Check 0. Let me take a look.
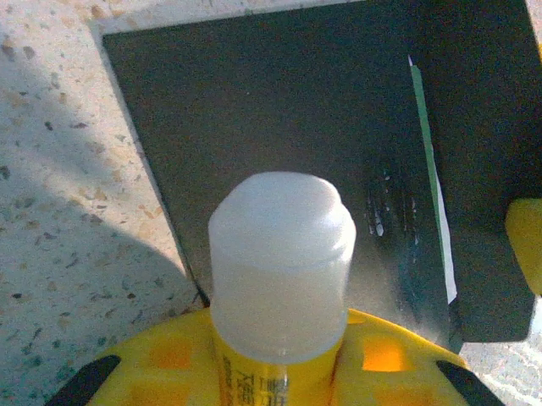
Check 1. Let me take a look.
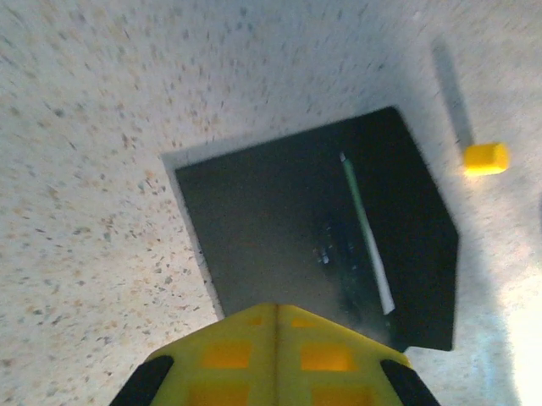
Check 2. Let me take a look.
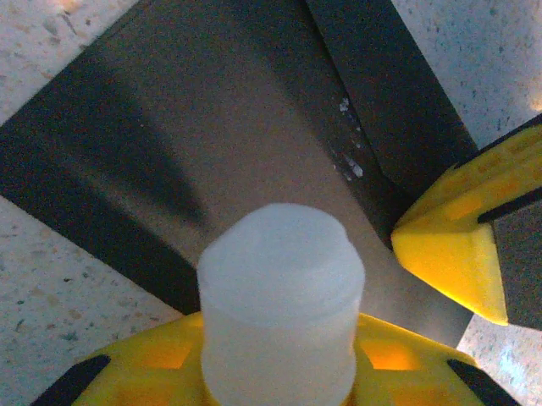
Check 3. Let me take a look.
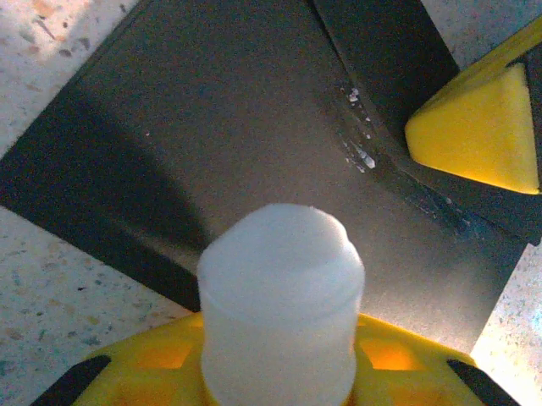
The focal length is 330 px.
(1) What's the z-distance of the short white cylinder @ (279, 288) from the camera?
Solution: 41mm
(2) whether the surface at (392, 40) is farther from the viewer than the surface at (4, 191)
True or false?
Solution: True
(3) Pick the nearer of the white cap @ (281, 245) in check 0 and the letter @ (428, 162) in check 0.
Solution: The white cap
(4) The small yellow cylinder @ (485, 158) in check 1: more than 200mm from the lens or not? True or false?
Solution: True
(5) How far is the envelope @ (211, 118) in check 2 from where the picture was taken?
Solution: 90mm
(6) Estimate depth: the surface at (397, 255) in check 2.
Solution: 124mm
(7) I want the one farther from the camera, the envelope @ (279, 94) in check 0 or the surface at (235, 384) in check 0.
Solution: The envelope @ (279, 94) in check 0
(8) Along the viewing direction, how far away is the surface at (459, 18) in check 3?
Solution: 124mm
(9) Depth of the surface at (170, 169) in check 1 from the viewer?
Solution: 164mm
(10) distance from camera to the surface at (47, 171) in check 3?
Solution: 72mm
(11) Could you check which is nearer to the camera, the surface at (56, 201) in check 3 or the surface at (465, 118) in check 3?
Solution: The surface at (56, 201) in check 3
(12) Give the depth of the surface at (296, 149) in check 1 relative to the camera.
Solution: 199mm
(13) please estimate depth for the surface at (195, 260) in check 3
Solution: 88mm
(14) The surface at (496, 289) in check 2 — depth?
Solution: 93mm
